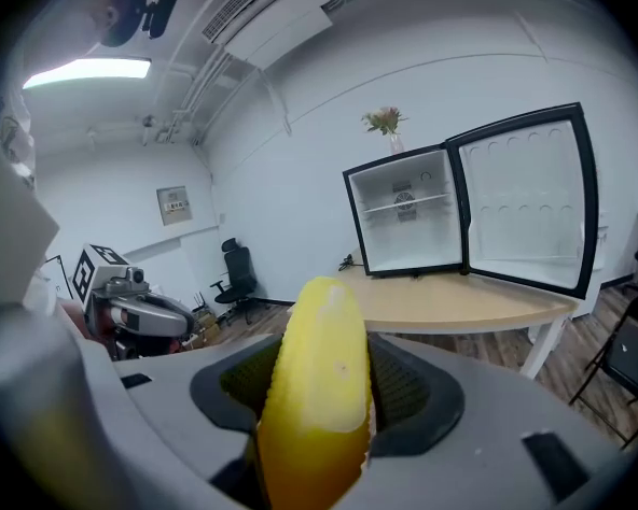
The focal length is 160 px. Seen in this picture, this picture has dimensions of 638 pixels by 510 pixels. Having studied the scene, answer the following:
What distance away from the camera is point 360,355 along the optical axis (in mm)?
91

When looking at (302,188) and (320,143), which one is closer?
(320,143)

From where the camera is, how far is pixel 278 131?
58.98 inches

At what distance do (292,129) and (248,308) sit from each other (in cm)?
259.7

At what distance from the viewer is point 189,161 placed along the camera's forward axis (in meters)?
2.045

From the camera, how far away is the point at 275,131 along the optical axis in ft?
4.975

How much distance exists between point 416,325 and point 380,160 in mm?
563

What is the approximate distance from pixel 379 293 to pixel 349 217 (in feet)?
3.227

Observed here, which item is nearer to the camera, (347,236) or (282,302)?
(347,236)

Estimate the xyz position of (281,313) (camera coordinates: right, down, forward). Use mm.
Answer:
(-514, 808, 2153)

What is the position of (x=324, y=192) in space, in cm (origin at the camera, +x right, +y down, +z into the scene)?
(5.3, -59.4, 147.3)

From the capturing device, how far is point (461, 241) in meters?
0.466

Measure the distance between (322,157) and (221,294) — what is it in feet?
7.475

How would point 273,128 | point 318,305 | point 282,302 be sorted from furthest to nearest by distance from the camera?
point 282,302, point 273,128, point 318,305

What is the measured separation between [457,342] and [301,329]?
4.647 ft

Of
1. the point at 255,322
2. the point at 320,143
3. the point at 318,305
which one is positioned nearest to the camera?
the point at 318,305

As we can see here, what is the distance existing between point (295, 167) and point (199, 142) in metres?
2.217

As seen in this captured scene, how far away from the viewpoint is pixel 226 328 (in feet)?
6.805

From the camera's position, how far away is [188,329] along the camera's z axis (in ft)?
0.488

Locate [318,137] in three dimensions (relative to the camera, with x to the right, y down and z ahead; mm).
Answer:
(-13, -1100, 1323)

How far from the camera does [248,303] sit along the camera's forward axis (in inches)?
101.14

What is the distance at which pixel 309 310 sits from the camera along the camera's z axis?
0.092 meters

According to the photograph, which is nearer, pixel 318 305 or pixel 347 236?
pixel 318 305
